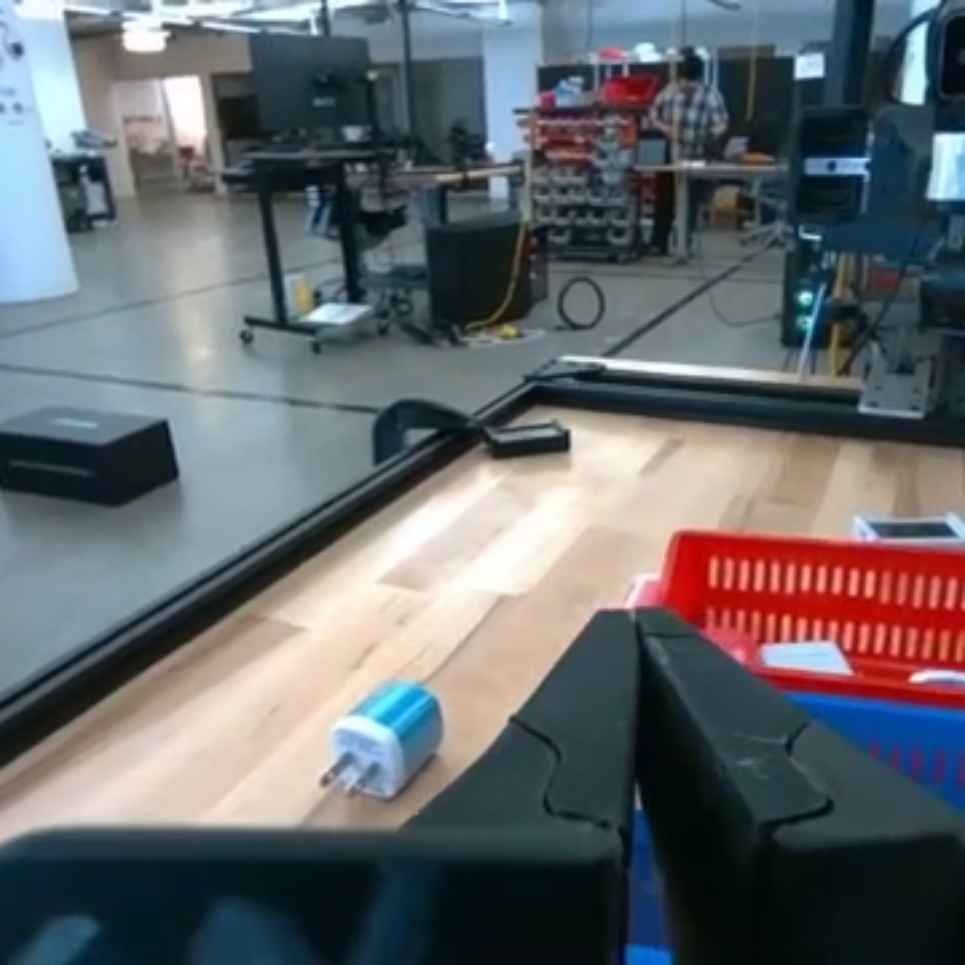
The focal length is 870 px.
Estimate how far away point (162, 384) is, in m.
3.807
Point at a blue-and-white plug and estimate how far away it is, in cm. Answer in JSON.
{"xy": [390, 733], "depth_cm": 32.7}
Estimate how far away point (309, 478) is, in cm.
279.9
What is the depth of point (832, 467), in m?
0.632
